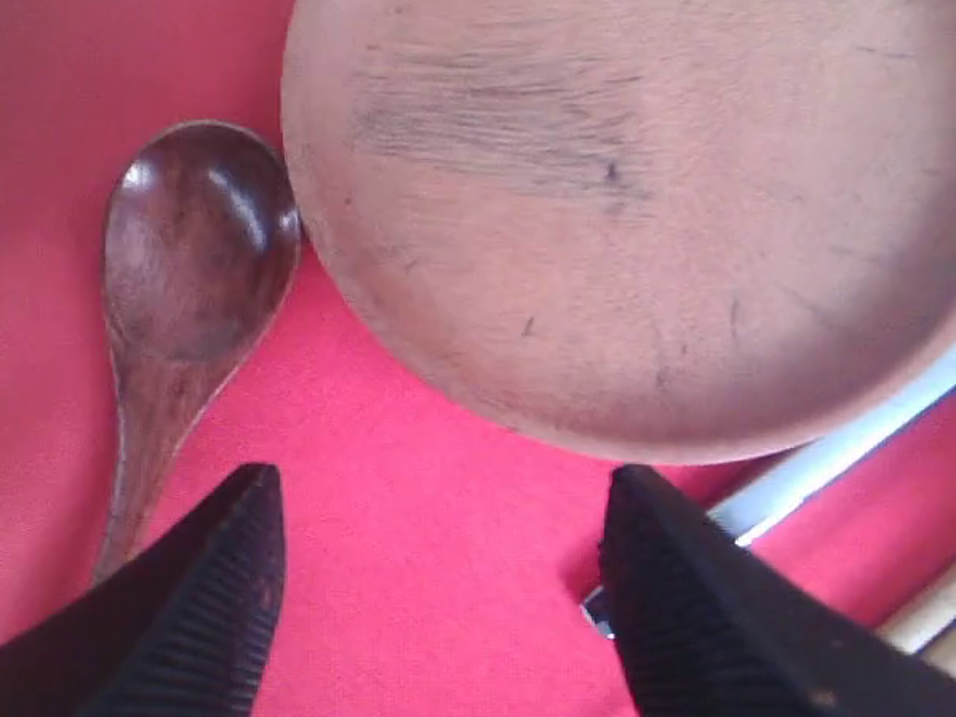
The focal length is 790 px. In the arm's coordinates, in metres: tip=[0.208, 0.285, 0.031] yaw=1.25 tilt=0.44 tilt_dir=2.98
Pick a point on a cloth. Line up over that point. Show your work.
Cloth: at (395, 493)
Where the gripper would land: (461, 479)
Error right in the image ≈ -0.014 m
Error up in the image ≈ -0.003 m
Image right, in the arm's axes = (cos(yaw), sin(yaw)) = (cos(1.25), sin(1.25)) = (0.315, 0.949)
Image up, in the arm's axes = (-sin(yaw), cos(yaw)) = (-0.949, 0.315)
Move = error right * image right + error up * image up = -0.014 * (0.315, 0.949) + (-0.003) * (-0.949, 0.315) = (-0.002, -0.014) m
New position = tip + move = (0.208, 0.285) + (-0.002, -0.014) = (0.206, 0.271) m
Length of the move = sqrt((-0.002)^2 + (-0.014)^2) = 0.014 m
Lined up to begin with (within 0.02 m)? 0.014 < 0.02, so yes
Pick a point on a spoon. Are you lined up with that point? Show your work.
Spoon: at (187, 285)
Where the gripper would land: (461, 479)
Error right in the image ≈ -0.058 m
Error up in the image ≈ 0.040 m
Image right, in the arm's axes = (cos(yaw), sin(yaw)) = (cos(1.25), sin(1.25)) = (0.315, 0.949)
Image up, in the arm's axes = (-sin(yaw), cos(yaw)) = (-0.949, 0.315)
Move = error right * image right + error up * image up = -0.058 * (0.315, 0.949) + 0.040 * (-0.949, 0.315) = (-0.056, -0.042) m
New position = tip + move = (0.208, 0.285) + (-0.056, -0.042) = (0.152, 0.243) m
Length of the move = sqrt((-0.056)^2 + (-0.042)^2) = 0.070 m
Lined up (within 0.02 m)? 0.070 >= 0.02, so no
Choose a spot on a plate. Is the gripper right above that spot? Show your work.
Plate: at (621, 189)
Where the gripper would land: (461, 479)
Error right in the image ≈ 0.033 m
Error up in the image ≈ 0.062 m
Image right, in the arm's axes = (cos(yaw), sin(yaw)) = (cos(1.25), sin(1.25)) = (0.315, 0.949)
Image up, in the arm's axes = (-sin(yaw), cos(yaw)) = (-0.949, 0.315)
Move = error right * image right + error up * image up = 0.033 * (0.315, 0.949) + 0.062 * (-0.949, 0.315) = (-0.048, 0.051) m
New position = tip + move = (0.208, 0.285) + (-0.048, 0.051) = (0.160, 0.336) m
Length of the move = sqrt((-0.048)^2 + 0.051^2) = 0.070 m
Lined up (within 0.02 m)? 0.070 >= 0.02, so no
